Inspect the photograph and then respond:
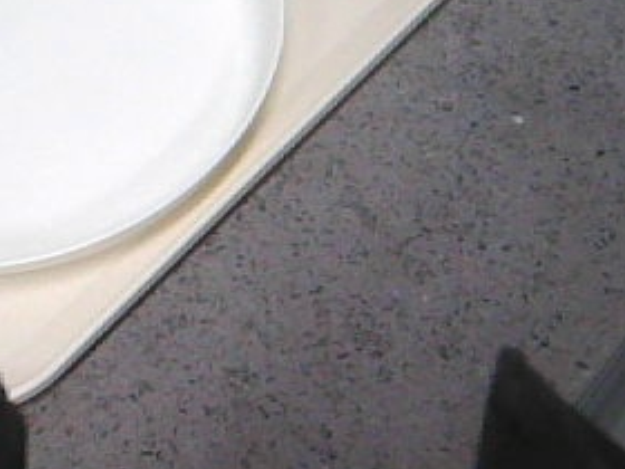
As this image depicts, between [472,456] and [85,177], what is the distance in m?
0.144

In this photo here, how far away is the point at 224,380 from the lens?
313 millimetres

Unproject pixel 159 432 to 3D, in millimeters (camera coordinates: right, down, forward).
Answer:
(-43, 55, 306)

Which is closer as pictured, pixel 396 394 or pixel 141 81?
pixel 396 394

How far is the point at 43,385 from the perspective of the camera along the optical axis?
0.309m

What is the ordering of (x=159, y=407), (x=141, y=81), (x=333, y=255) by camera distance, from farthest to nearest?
(x=141, y=81), (x=333, y=255), (x=159, y=407)

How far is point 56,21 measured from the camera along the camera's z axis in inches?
14.67

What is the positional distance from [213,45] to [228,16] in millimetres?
12

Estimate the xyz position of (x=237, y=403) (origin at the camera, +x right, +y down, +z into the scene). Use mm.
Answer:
(-21, 48, 310)

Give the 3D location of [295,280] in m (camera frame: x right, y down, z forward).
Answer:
(-0.005, 0.014, 0.328)

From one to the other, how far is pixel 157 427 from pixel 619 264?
0.143 metres

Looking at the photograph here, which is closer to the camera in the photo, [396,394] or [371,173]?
[396,394]

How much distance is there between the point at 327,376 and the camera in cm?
31.4

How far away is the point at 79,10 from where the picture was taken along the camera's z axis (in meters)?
0.375

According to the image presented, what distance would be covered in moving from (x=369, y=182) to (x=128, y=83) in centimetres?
8.7

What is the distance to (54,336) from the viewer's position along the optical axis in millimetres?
317

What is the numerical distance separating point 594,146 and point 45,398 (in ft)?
0.608

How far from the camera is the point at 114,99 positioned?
14.02 inches

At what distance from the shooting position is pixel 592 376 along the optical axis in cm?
31.2

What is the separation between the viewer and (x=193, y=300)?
0.325m

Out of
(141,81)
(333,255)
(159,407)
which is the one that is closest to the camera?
(159,407)

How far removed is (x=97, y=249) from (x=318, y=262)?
0.066 m
